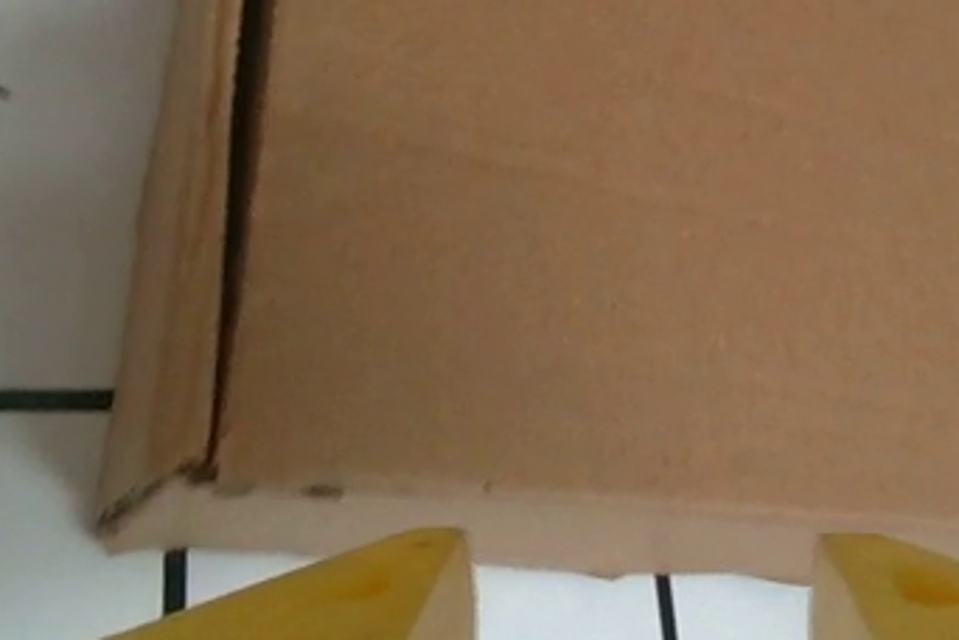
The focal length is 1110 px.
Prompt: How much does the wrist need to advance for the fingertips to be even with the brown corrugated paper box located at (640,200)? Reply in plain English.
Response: The forward offset of the brown corrugated paper box located at (640,200) from the gripper's fingertips along the approach axis is 0.111 metres.

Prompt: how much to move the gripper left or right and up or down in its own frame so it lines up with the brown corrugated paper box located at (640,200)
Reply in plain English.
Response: To center the brown corrugated paper box located at (640,200) on the tool axis, the gripper moves 0.001 metres right and 0.021 metres down.

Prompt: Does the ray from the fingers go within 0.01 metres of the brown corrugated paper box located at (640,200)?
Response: no

